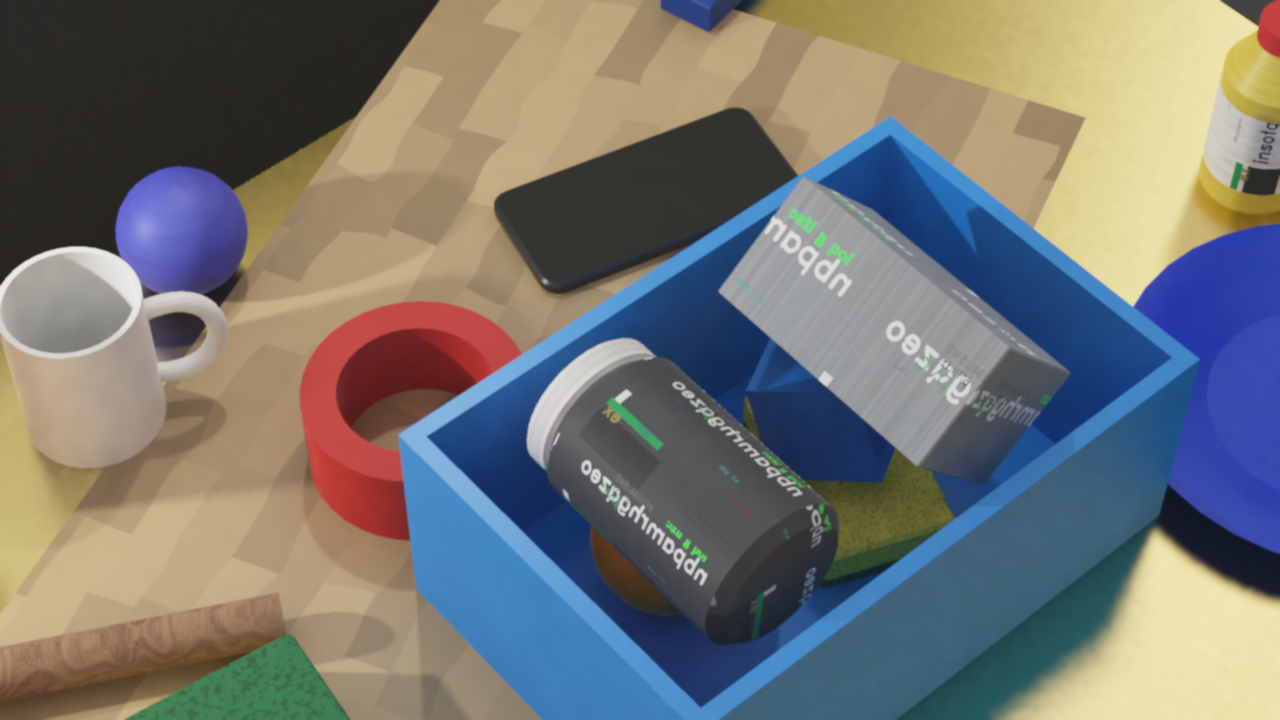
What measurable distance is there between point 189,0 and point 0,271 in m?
0.228

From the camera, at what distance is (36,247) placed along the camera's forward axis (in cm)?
181.6

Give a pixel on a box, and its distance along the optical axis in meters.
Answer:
(893, 333), 1.149 meters

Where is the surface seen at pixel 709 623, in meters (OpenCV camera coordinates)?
(0.029, 0.110, 1.104)

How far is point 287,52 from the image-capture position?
1873 millimetres

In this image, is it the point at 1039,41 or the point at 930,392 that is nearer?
the point at 930,392

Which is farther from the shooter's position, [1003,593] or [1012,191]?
[1012,191]

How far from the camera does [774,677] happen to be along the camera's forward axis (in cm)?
108.3

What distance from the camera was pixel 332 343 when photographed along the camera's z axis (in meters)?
1.287

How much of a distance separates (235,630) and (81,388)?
0.141 metres

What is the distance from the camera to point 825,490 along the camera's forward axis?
125.7cm

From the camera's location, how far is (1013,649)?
123.4 centimetres

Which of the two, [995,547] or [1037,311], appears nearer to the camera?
[995,547]

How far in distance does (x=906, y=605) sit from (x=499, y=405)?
0.669ft

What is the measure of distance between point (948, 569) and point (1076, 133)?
1.268ft

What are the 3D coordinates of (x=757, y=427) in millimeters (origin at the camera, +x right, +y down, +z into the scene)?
(55, 31, 1233)

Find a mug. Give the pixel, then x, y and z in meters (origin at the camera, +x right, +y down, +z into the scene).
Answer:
(105, 379), at (-0.253, 0.009, 1.253)

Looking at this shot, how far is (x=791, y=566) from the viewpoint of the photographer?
1113mm

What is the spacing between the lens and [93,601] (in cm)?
125.0
